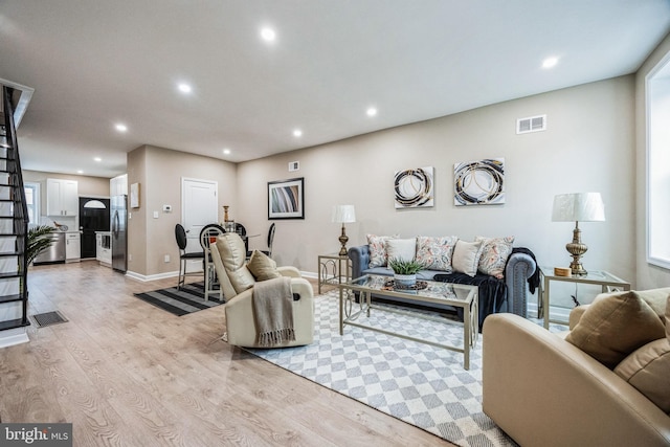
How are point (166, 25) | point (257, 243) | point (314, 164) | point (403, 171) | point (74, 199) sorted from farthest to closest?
point (74, 199), point (257, 243), point (314, 164), point (403, 171), point (166, 25)

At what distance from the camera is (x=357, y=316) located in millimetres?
2844

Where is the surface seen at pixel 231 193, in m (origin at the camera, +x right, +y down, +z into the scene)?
(-2.48, -0.73, 6.41)

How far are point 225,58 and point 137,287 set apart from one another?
4044mm

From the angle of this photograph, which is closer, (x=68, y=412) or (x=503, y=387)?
(x=503, y=387)

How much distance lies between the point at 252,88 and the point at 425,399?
3266 mm

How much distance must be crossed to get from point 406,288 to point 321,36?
2255mm

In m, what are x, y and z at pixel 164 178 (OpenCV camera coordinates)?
(-3.32, -0.88, 5.20)

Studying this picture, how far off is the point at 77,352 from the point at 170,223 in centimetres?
341

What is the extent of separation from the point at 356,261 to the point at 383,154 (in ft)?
6.07

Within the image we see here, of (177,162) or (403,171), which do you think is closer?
(403,171)

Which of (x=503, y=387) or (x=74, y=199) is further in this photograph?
(x=74, y=199)

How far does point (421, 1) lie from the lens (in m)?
1.81

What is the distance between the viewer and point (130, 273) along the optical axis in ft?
17.6

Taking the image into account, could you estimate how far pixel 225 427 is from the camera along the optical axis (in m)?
1.44

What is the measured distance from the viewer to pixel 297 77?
276 centimetres

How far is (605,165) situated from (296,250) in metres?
4.61

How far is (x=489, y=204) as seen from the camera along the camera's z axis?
340 centimetres

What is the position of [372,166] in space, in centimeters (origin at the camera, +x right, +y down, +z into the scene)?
(62, -94, 442)

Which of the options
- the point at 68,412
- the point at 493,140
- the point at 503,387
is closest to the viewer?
the point at 503,387

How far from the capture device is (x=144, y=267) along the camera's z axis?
4.98m

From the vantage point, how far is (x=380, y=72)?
2.68m

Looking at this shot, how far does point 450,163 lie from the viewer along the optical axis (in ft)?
12.1
